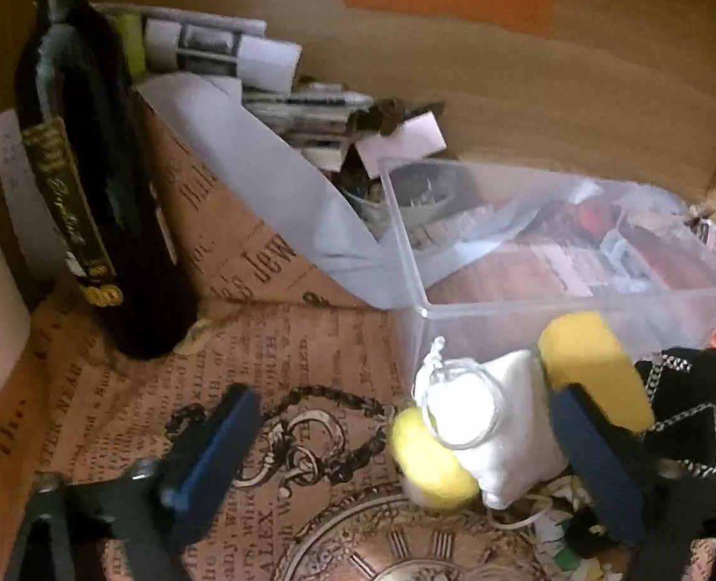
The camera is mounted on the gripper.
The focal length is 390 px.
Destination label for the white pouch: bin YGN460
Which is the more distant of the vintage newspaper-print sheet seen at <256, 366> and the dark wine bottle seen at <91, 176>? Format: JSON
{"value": "vintage newspaper-print sheet"}

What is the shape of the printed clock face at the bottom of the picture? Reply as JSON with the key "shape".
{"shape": "round"}

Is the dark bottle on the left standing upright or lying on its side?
The bottle is standing upright.

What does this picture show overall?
A gripper reaches over a brown newspaper-print surface holding a dark bottle, a clear plastic container, a small white pouch, yellow objects and a dark chain-like piece of jewelry.

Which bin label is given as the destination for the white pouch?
The white pouch should go to bin YGN460.

